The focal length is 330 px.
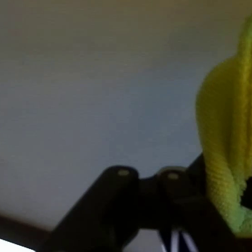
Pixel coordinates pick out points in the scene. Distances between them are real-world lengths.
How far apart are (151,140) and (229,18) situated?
12.9 centimetres

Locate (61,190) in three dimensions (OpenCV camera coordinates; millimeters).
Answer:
(-72, 73, 387)

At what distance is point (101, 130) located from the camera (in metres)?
0.31

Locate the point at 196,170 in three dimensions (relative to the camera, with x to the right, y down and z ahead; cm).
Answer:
(2.8, 1.7, 13.1)

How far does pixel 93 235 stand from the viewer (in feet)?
0.31

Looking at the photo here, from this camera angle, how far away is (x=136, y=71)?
0.27m

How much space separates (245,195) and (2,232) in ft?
1.31

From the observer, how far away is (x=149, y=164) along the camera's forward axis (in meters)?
0.32

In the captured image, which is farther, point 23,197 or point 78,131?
point 23,197

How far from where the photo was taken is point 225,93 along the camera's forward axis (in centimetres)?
13.2

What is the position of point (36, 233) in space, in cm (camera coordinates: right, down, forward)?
(-11.3, 13.7, 44.6)

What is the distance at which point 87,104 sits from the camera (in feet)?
0.99

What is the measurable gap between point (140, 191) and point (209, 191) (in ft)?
0.08

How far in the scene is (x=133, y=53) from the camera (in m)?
0.26

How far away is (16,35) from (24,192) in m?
0.20

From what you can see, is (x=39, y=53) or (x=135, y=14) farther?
(x=39, y=53)

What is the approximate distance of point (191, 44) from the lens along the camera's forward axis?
0.775ft

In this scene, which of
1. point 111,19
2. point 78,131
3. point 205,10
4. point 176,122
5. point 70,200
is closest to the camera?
point 205,10

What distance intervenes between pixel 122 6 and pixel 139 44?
30 mm

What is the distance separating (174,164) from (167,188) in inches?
7.65

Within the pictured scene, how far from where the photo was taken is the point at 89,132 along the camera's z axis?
1.056 feet

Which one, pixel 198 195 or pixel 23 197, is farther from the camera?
pixel 23 197

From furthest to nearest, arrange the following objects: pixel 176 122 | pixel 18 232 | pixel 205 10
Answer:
1. pixel 18 232
2. pixel 176 122
3. pixel 205 10
